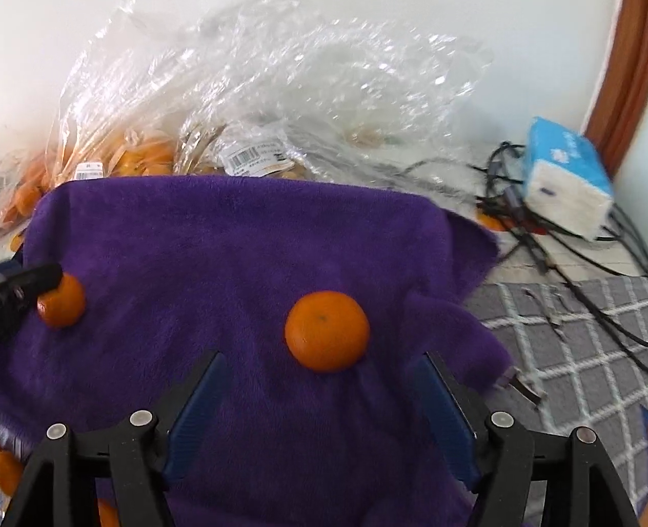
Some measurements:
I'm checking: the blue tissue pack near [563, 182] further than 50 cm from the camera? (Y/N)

N

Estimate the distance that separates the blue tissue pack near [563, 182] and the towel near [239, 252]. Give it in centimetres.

The distance is about 27.9 cm.

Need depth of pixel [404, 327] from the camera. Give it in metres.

The depth is 0.169 m.

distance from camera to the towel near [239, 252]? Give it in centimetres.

It's about 20.9 cm away.

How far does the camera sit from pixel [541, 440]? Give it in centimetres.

Somewhere near 6.1 cm.

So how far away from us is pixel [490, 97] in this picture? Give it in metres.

I'd say 0.303 m.

